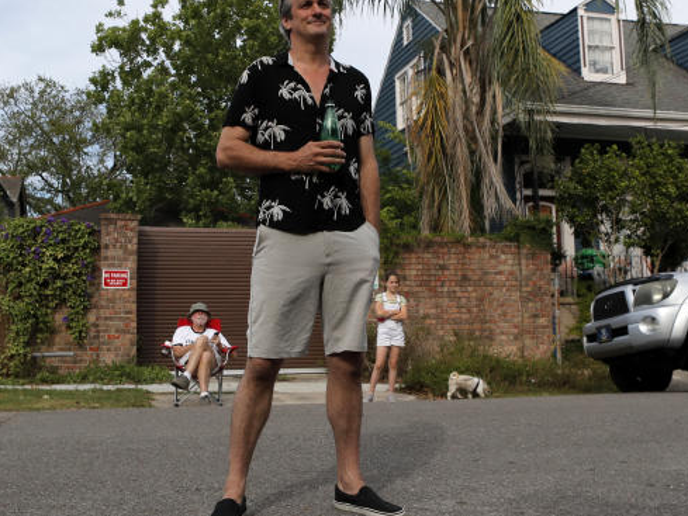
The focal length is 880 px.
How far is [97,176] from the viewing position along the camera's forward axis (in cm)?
3823

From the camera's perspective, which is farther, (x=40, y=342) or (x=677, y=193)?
(x=677, y=193)

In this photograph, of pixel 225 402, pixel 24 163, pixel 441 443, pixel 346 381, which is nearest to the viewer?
pixel 346 381

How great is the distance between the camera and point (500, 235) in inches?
555

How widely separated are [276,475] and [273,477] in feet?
0.11

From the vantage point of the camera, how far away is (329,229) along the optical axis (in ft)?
10.4

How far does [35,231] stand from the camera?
491 inches

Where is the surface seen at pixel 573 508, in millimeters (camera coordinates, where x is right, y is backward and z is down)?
(859, -3368, 935)

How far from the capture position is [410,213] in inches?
787

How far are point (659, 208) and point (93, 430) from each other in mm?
11617

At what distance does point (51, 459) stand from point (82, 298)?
8.49 m

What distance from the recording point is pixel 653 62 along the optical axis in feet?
46.5

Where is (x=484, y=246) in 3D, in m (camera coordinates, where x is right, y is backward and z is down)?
(2.19, -13.82, -0.18)

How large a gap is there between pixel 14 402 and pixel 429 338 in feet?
22.2

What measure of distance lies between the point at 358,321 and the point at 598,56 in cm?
1739

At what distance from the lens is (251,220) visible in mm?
23953

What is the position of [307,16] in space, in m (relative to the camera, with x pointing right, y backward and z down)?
(-0.14, -3.31, -0.92)

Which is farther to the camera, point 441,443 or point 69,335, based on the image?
point 69,335

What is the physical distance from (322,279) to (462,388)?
7.28 metres

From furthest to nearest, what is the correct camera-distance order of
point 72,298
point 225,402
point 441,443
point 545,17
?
1. point 545,17
2. point 72,298
3. point 225,402
4. point 441,443

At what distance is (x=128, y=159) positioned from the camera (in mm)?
23733

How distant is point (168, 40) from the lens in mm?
23604

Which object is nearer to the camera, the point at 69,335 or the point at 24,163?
the point at 69,335
